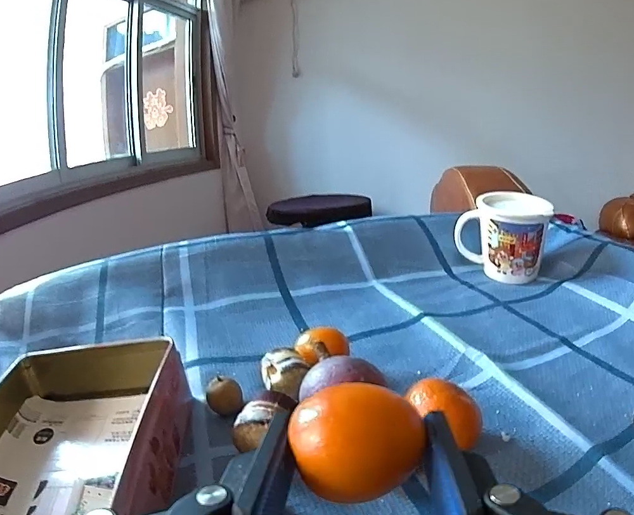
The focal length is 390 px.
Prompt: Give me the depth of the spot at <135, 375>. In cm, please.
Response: approximately 25.5 centimeters

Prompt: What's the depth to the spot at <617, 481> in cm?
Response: approximately 13.4 centimeters

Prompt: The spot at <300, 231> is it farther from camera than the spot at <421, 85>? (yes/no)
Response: no

